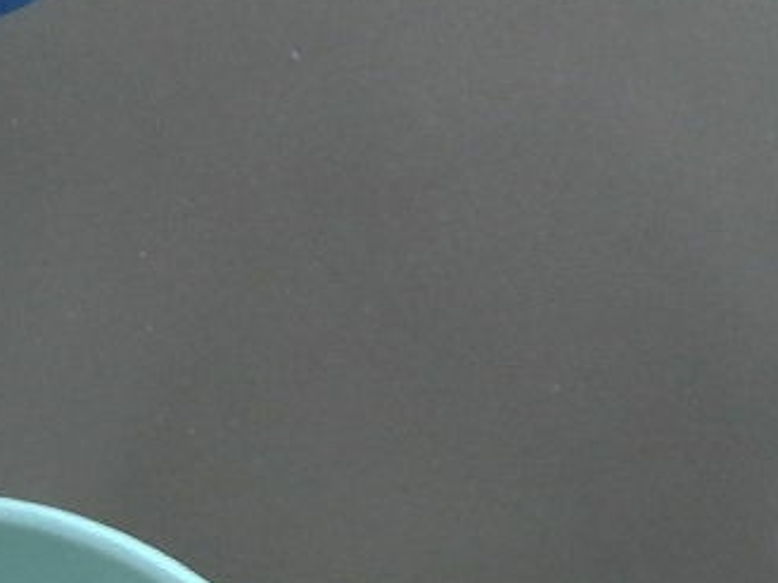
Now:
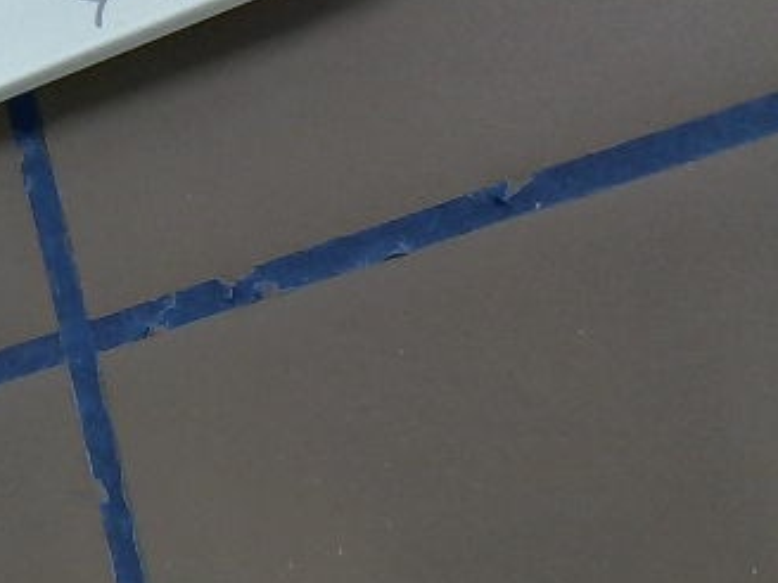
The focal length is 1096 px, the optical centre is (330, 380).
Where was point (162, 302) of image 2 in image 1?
out of view
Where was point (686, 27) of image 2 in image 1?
out of view
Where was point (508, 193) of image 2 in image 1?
out of view
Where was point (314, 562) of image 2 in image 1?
out of view
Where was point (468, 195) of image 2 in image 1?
out of view
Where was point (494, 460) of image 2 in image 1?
out of view
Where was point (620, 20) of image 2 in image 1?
out of view
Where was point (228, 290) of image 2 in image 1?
out of view
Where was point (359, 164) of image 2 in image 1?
out of view
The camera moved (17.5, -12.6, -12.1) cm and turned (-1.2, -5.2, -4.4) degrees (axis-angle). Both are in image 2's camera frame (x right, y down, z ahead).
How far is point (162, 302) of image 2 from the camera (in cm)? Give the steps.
Same point in image 1: out of view, so can't triangulate
Depth by eye ≈ 31.6 cm
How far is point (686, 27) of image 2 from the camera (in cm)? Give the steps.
Same point in image 1: out of view, so can't triangulate
Depth by eye ≈ 27.6 cm
